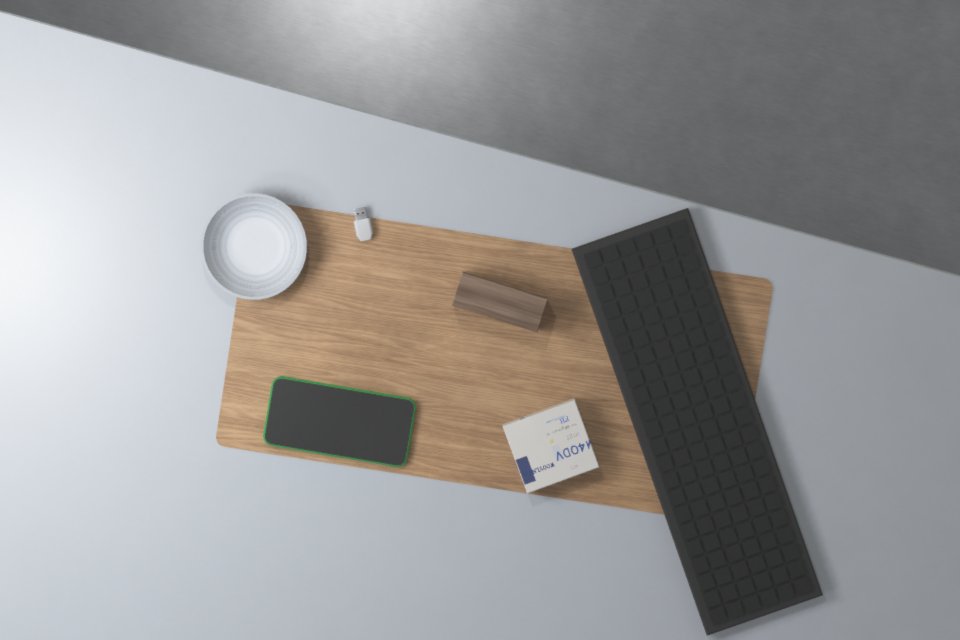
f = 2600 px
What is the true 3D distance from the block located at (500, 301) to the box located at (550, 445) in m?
0.16 m.
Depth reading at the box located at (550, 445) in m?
2.73 m.
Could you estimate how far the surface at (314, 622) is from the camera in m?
2.77 m.
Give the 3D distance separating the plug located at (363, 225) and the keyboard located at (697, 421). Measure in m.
0.41 m.
